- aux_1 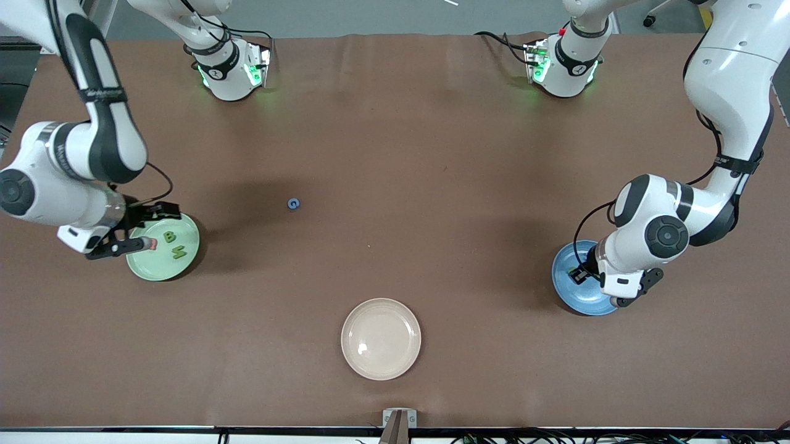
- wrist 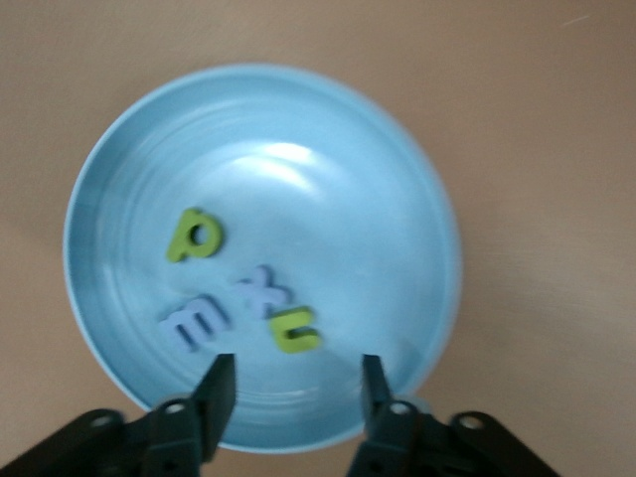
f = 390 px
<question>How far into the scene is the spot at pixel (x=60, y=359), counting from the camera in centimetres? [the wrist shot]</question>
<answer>Approximately 24 cm.</answer>
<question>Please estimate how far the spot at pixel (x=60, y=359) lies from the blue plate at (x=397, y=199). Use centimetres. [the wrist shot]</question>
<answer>Approximately 23 cm.</answer>
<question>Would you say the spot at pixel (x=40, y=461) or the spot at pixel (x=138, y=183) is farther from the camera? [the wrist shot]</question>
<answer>The spot at pixel (x=138, y=183).</answer>
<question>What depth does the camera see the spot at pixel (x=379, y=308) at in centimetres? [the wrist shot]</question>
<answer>Approximately 21 cm.</answer>
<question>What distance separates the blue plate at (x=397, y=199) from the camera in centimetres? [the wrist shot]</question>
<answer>Approximately 19 cm.</answer>
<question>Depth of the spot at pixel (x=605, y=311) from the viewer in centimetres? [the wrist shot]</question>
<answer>Approximately 21 cm.</answer>
